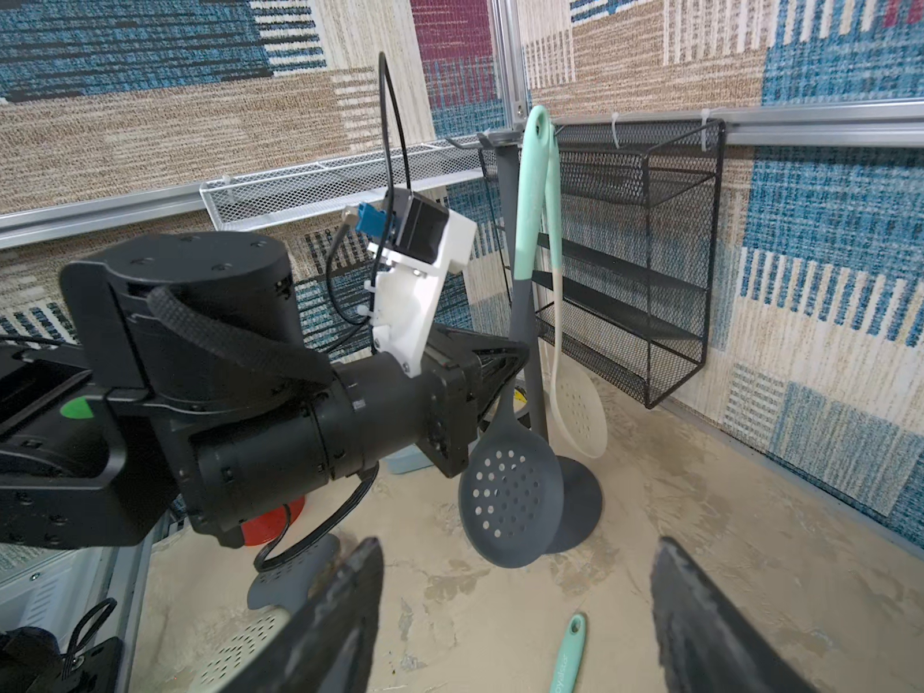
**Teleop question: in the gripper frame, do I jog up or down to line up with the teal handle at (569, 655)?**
down

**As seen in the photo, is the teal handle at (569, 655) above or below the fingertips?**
below

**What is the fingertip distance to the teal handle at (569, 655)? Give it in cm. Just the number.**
34.8

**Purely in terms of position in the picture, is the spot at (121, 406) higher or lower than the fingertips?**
higher

